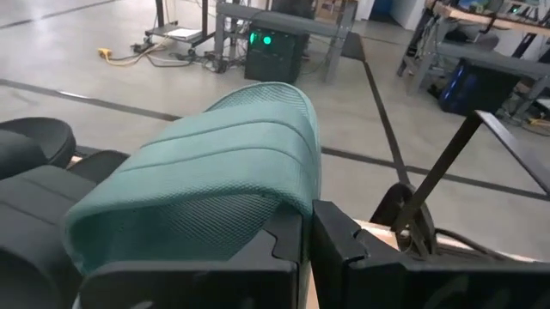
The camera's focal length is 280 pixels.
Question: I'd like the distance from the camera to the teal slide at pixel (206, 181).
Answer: 10.1cm

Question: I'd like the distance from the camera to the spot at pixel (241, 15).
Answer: 253.3cm

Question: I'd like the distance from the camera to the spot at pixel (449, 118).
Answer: 267.7cm

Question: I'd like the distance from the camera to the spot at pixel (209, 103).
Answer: 219.8cm

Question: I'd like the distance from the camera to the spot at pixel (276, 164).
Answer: 10.5cm

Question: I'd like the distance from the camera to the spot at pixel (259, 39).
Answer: 252.4cm

